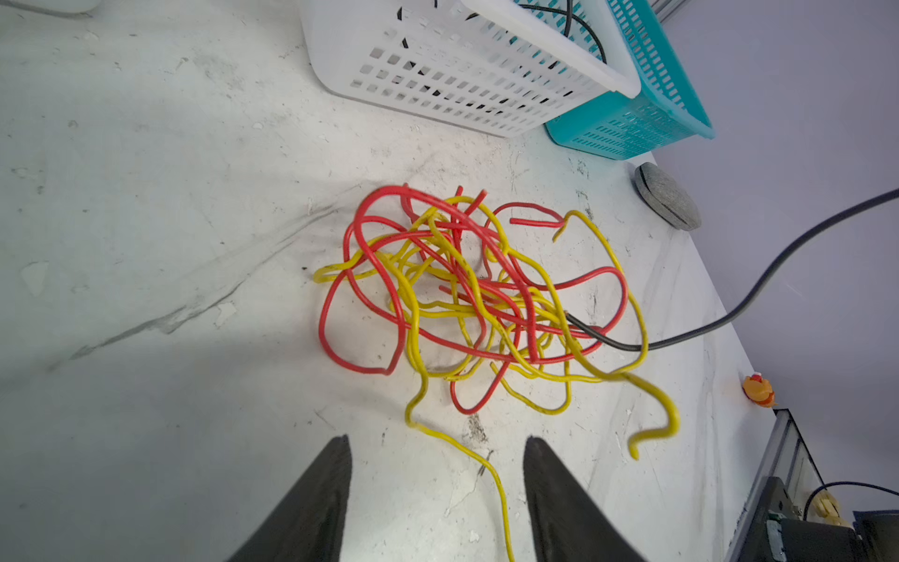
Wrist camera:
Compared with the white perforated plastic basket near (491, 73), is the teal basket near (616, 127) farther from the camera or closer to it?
Farther.
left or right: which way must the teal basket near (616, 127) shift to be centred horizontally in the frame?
Left.
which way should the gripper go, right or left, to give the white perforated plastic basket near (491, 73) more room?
Left.
